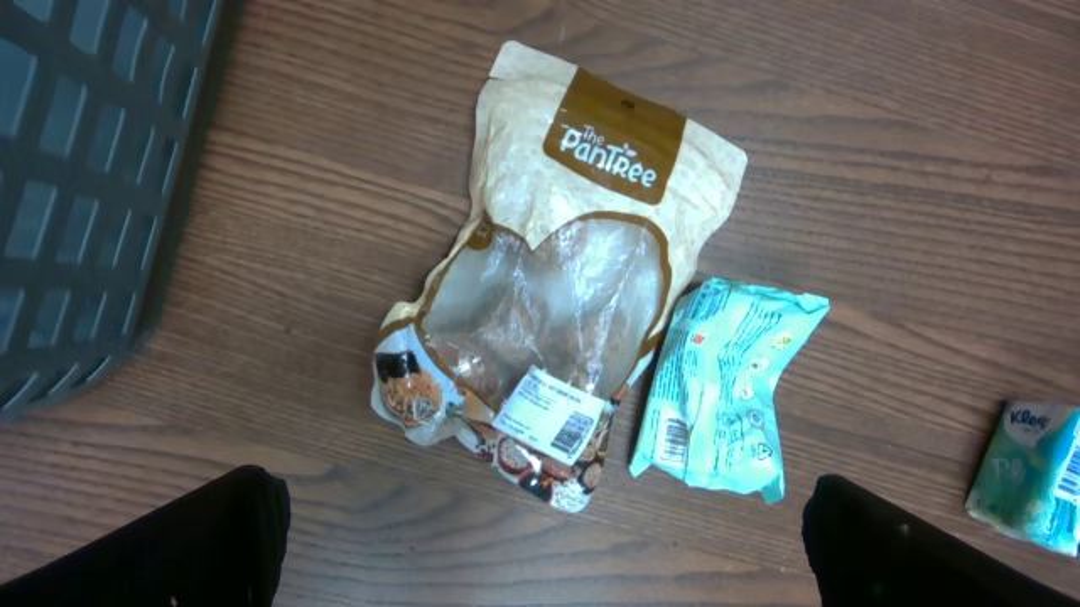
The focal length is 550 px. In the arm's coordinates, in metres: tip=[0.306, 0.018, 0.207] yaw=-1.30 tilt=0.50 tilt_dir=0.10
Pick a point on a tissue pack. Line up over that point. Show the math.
Tissue pack: at (1026, 476)
Where the gripper would land: (505, 385)
Gap right in the picture ≈ 0.287 m
Gap up in the picture ≈ -0.049 m
Picture right, in the arm's axes = (cos(yaw), sin(yaw)) = (cos(-1.30), sin(-1.30)) = (0.267, -0.964)
Picture up, in the arm's axes = (-sin(yaw), cos(yaw)) = (0.964, 0.267)
Move = gap right × picture right + gap up × picture up = 0.287 × (0.267, -0.964) + (-0.049) × (0.964, 0.267) = (0.029, -0.290) m
New position = tip + move = (0.306, 0.018) + (0.029, -0.290) = (0.335, -0.272) m
Length of the move = √(0.029² + (-0.290)²) = 0.291 m
Lined up before the move (within 0.02 m)? 0.291 ≥ 0.02, so no
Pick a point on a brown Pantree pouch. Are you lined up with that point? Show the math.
Brown Pantree pouch: at (574, 253)
Where the gripper would land: (505, 385)
Gap right in the picture ≈ 0.033 m
Gap up in the picture ≈ 0.068 m
Picture right, in the arm's axes = (cos(yaw), sin(yaw)) = (cos(-1.30), sin(-1.30)) = (0.267, -0.964)
Picture up, in the arm's axes = (-sin(yaw), cos(yaw)) = (0.964, 0.267)
Move = gap right × picture right + gap up × picture up = 0.033 × (0.267, -0.964) + 0.068 × (0.964, 0.267) = (0.074, -0.014) m
New position = tip + move = (0.306, 0.018) + (0.074, -0.014) = (0.380, 0.004) m
Length of the move = √(0.074² + (-0.014)²) = 0.075 m
Lined up (within 0.02 m)? 0.075 ≥ 0.02, so no
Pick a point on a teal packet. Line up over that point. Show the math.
Teal packet: at (728, 388)
Where the gripper would land: (505, 385)
Gap right in the picture ≈ 0.118 m
Gap up in the picture ≈ -0.002 m
Picture right, in the arm's axes = (cos(yaw), sin(yaw)) = (cos(-1.30), sin(-1.30)) = (0.267, -0.964)
Picture up, in the arm's axes = (-sin(yaw), cos(yaw)) = (0.964, 0.267)
Move = gap right × picture right + gap up × picture up = 0.118 × (0.267, -0.964) + (-0.002) × (0.964, 0.267) = (0.030, -0.114) m
New position = tip + move = (0.306, 0.018) + (0.030, -0.114) = (0.336, -0.096) m
Length of the move = √(0.030² + (-0.114)²) = 0.118 m
Lined up before the move (within 0.02 m)? 0.118 ≥ 0.02, so no
